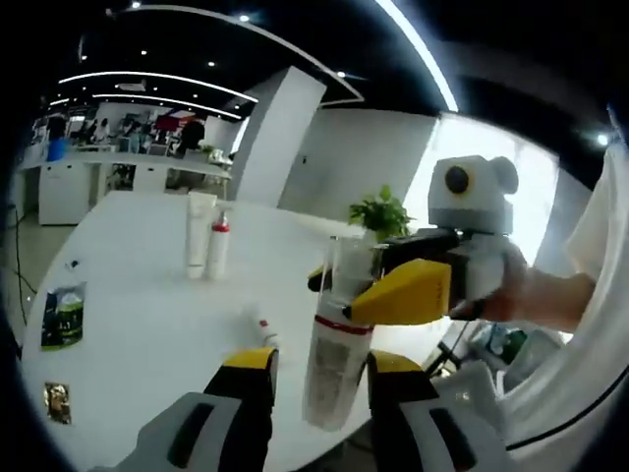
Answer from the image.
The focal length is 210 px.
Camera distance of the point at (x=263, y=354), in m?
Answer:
0.098 m.
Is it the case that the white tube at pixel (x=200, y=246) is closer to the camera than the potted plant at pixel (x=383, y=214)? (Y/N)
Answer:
Y.
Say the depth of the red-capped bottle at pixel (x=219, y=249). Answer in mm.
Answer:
395 mm.
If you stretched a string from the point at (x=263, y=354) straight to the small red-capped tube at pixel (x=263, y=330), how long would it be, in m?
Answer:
0.239 m.
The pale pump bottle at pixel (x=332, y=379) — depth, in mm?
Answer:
91 mm.
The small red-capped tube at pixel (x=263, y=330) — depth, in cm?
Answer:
31.6 cm.
